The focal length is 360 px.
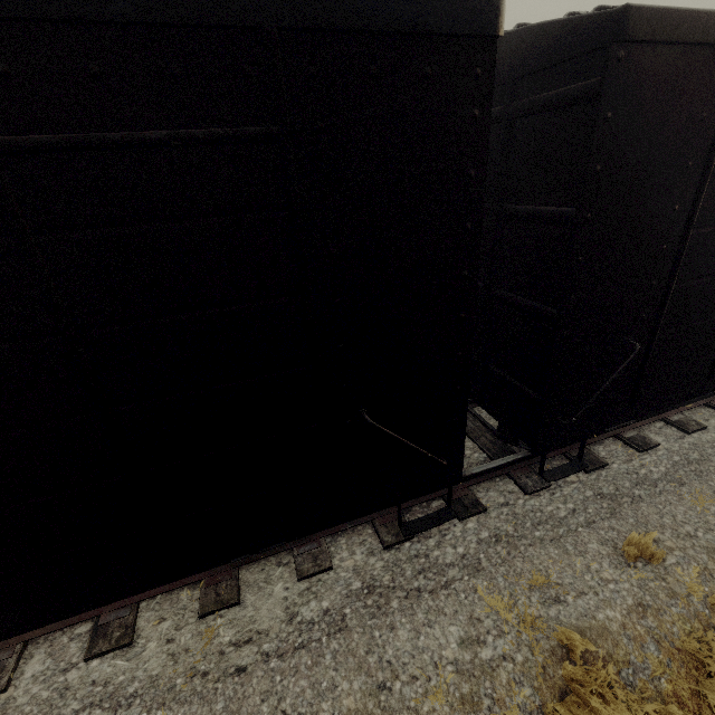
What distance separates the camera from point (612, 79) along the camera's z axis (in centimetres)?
244

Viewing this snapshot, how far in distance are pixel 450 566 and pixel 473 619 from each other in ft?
1.74

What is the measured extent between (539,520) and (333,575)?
264 cm

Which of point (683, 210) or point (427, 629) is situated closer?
point (683, 210)

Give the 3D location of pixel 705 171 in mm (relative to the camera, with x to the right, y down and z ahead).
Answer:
(2953, -1578, 3033)

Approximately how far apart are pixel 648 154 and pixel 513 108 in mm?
1162

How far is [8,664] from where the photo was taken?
11.2ft

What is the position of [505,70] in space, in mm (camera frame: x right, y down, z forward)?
(1316, -2547, 3178)

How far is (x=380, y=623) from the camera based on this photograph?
3.69 m

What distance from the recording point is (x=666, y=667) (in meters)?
3.42

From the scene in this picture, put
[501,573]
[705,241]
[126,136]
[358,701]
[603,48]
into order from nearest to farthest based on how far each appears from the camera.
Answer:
[126,136] → [603,48] → [358,701] → [705,241] → [501,573]

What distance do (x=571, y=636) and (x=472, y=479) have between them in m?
1.90

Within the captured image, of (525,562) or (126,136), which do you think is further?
(525,562)

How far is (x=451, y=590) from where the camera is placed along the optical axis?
3936 millimetres

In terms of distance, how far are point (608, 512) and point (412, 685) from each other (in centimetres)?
324

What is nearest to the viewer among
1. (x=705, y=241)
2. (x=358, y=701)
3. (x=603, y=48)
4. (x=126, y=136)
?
(x=126, y=136)

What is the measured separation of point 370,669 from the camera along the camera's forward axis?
132 inches

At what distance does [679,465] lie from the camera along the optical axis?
5.15 meters

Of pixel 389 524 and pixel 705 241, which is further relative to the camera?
pixel 389 524

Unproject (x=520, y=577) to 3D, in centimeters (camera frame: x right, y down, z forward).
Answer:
(182, 246, 401)

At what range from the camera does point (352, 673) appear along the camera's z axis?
334 cm

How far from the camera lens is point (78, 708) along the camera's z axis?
3.17 meters

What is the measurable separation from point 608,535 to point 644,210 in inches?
147
